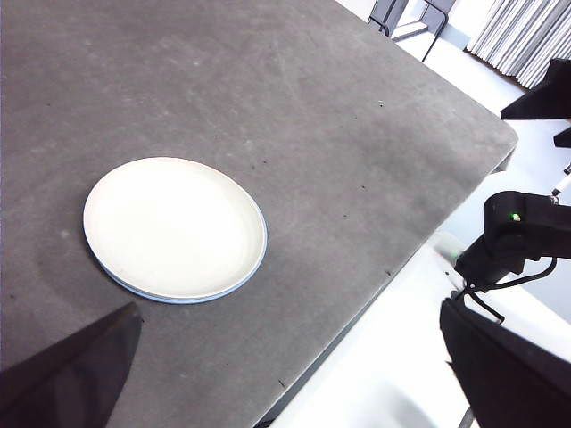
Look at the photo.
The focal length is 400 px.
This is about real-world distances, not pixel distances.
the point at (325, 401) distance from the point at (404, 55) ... 87.6 centimetres
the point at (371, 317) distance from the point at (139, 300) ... 27.3 centimetres
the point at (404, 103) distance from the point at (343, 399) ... 64.5 centimetres
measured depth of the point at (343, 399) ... 42.9 centimetres
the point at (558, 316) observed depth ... 59.8 centimetres
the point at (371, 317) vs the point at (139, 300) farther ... the point at (371, 317)
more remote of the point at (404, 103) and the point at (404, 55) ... the point at (404, 55)
